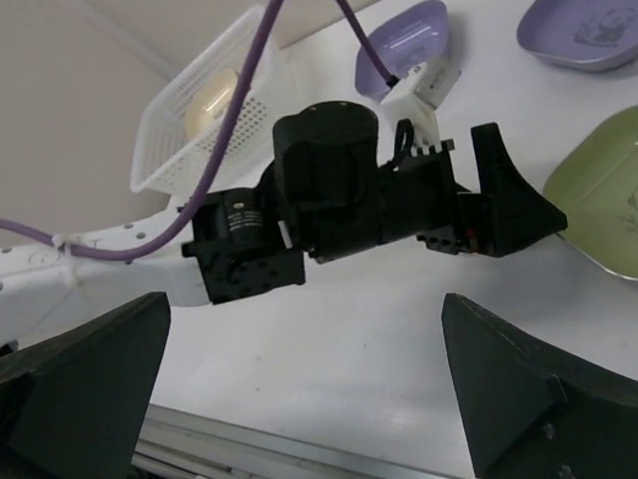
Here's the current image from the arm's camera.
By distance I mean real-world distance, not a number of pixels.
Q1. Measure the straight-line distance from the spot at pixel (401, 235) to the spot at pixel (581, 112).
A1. 25.0 cm.

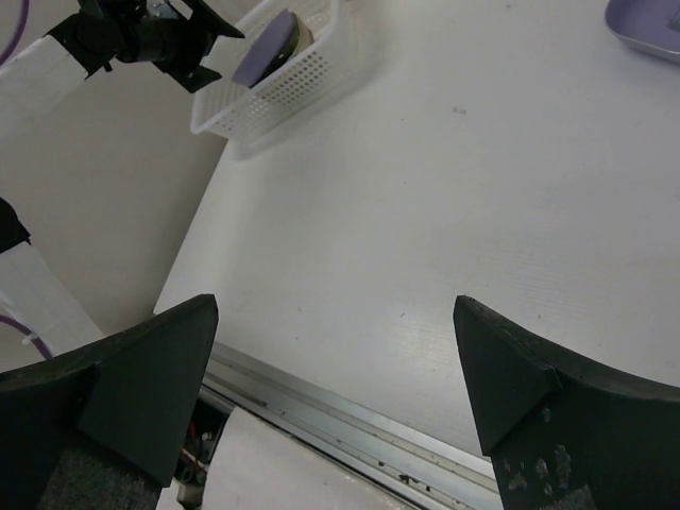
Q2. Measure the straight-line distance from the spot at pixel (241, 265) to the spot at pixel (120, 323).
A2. 32.2 cm.

